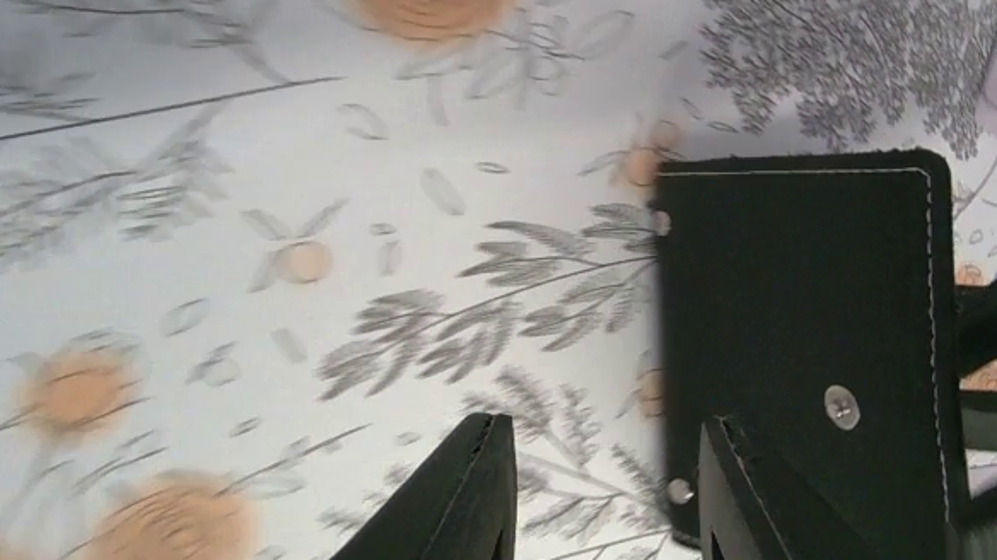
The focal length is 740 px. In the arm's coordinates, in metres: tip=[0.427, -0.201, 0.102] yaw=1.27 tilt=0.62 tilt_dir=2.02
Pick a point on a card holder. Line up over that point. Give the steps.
Card holder: pixel (803, 243)
Going straight down, the gripper lands at: (433, 322)
Gap right in the picture ≈ 0.067 m
Gap up in the picture ≈ 0.020 m
Picture right, in the arm's axes = (cos(yaw), sin(yaw)) = (cos(1.27), sin(1.27)) = (0.296, 0.955)
Picture up, in the arm's axes = (-sin(yaw), cos(yaw)) = (-0.955, 0.296)
Move = gap right × picture right + gap up × picture up = 0.067 × (0.296, 0.955) + 0.020 × (-0.955, 0.296) = (0.001, 0.070) m
New position = tip + move = (0.427, -0.201) + (0.001, 0.070) = (0.428, -0.131) m
Distance to move = √(0.001² + 0.070²) = 0.070 m
Lined up to begin with (within 0.02 m)? 0.070 ≥ 0.02, so no
